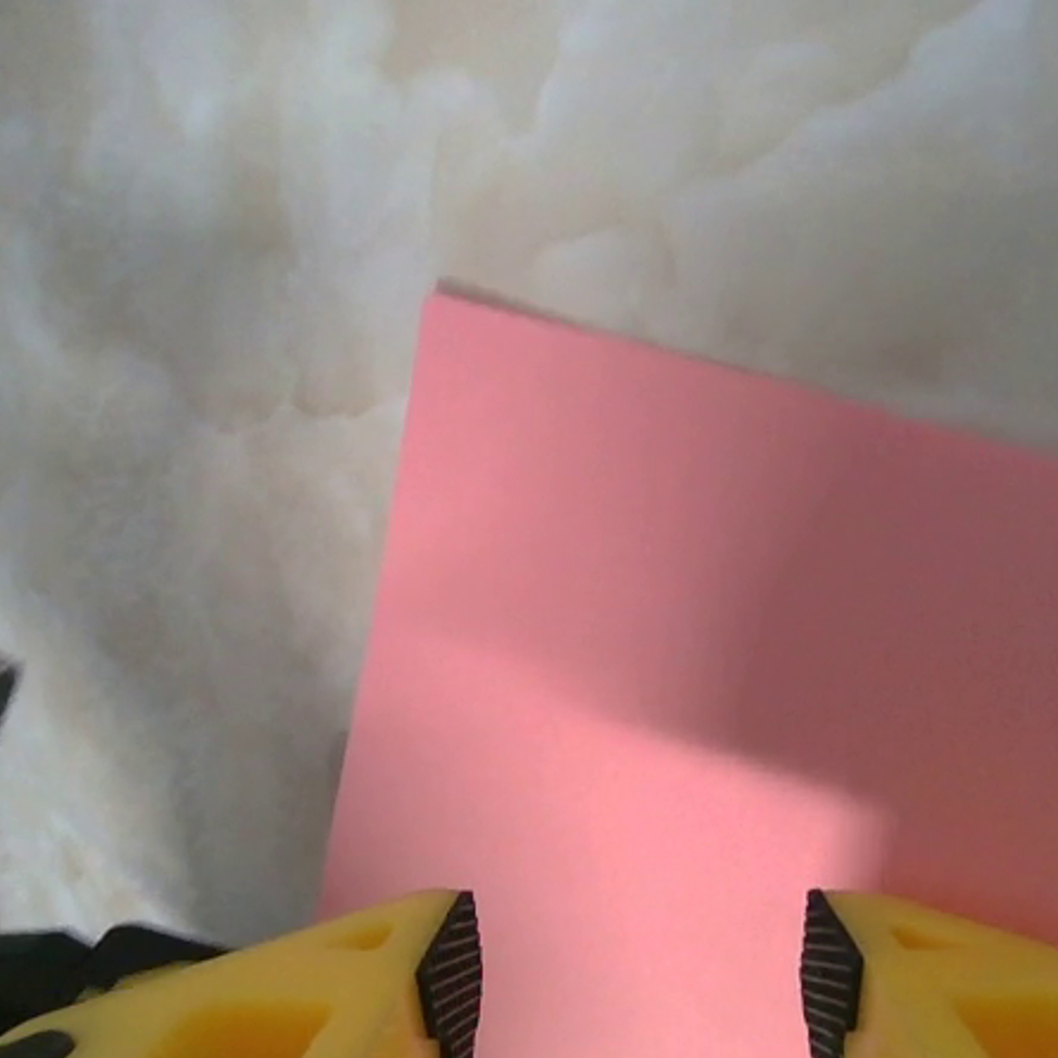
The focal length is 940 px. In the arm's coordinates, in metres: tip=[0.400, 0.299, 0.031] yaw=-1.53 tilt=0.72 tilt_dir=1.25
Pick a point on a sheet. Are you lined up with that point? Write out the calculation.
Sheet: pixel (828, 643)
Where the gripper would land if it went straight down: (745, 861)
Offset right in the picture ≈ 0.009 m
Offset up in the picture ≈ 0.028 m
Picture right, in the arm's axes = (cos(yaw), sin(yaw)) = (cos(-1.53), sin(-1.53)) = (0.041, -0.999)
Picture up, in the arm's axes = (-sin(yaw), cos(yaw)) = (0.999, 0.041)
Move = offset right × picture right + offset up × picture up = 0.009 × (0.041, -0.999) + 0.028 × (0.999, 0.041) = (0.028, -0.008) m
Target = tip + move = (0.400, 0.299) + (0.028, -0.008) = (0.428, 0.291) m
Distance to move = √(0.028² + (-0.008)²) = 0.029 m
Lined up (within 0.02 m)? 0.029 ≥ 0.02, so no
